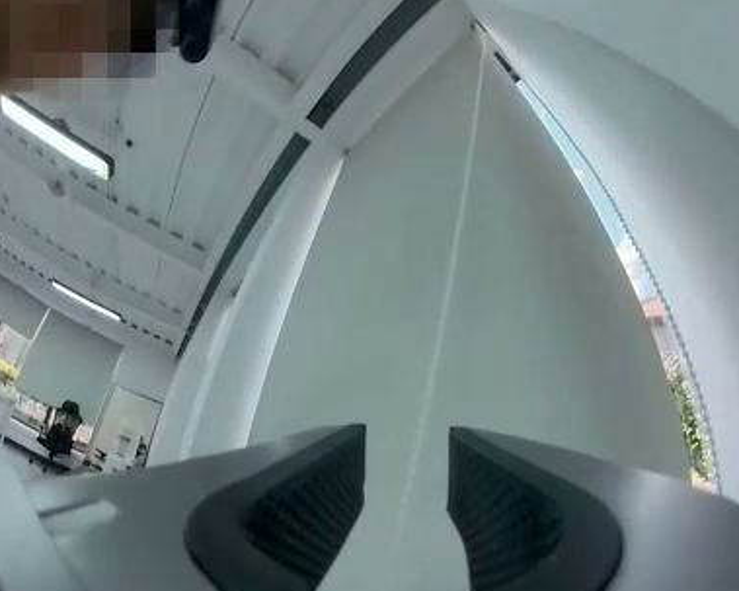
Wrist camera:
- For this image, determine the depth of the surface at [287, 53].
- 47.3 in
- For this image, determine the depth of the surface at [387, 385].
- 13.2 in
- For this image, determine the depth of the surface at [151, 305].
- 140.8 in
